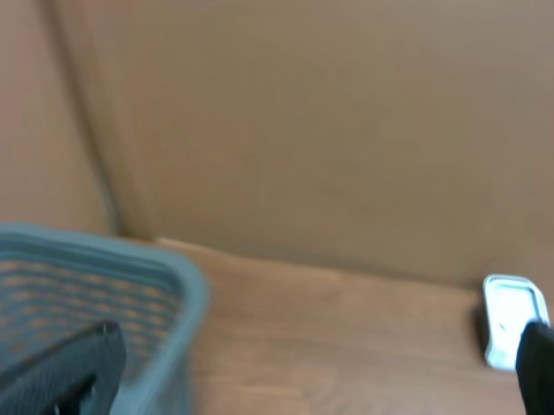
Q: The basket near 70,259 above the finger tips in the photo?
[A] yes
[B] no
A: A
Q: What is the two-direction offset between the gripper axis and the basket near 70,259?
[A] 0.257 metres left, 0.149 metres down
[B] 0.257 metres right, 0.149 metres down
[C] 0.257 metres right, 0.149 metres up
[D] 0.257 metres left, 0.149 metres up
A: A
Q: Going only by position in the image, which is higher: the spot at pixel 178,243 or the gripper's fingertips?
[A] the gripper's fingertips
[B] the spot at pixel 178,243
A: B
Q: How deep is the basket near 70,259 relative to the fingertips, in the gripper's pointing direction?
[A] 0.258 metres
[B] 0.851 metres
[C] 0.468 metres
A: A
